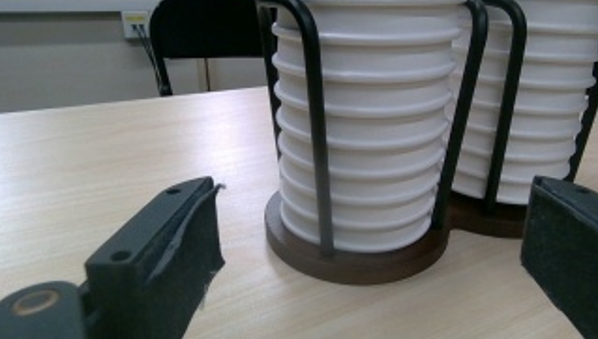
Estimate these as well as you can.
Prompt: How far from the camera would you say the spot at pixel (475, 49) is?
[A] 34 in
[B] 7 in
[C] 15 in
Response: [B] 7 in

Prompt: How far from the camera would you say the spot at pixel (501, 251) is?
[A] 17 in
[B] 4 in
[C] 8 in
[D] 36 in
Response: [C] 8 in

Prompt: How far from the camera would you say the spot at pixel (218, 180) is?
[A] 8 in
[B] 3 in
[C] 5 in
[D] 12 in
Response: [D] 12 in

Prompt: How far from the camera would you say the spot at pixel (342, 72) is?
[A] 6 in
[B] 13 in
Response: [A] 6 in

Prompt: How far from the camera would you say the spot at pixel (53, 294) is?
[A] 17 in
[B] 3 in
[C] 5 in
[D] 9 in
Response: [B] 3 in

